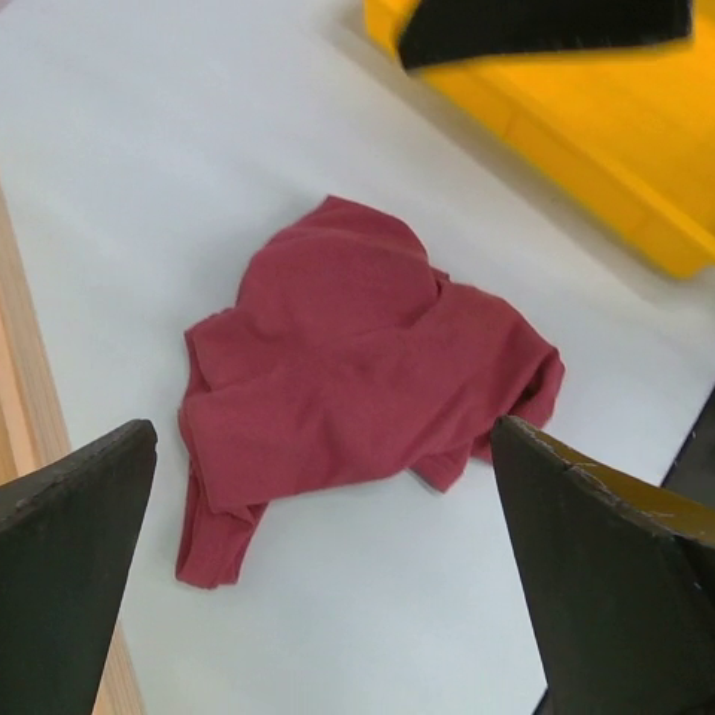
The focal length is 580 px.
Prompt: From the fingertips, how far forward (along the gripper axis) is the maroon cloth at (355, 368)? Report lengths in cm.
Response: 14.5 cm.

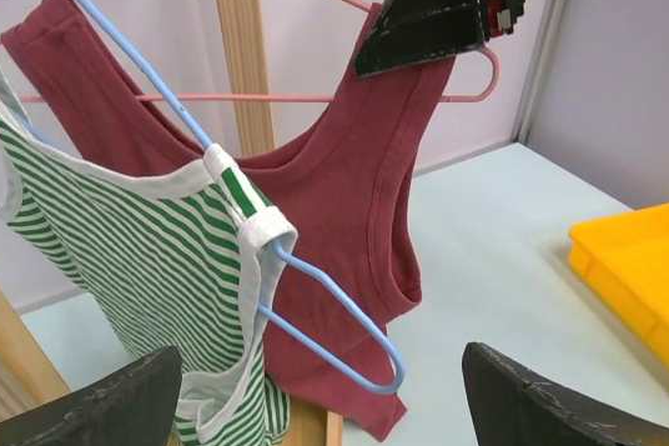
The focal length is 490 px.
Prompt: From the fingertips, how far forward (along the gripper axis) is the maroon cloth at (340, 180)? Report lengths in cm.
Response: 21.8 cm.

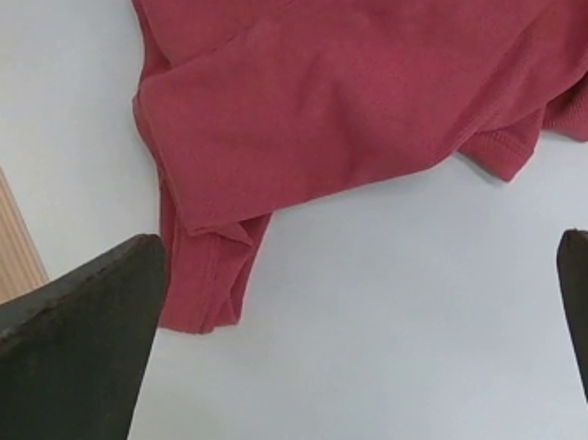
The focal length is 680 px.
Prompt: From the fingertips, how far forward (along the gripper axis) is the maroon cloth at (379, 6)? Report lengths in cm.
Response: 15.4 cm.

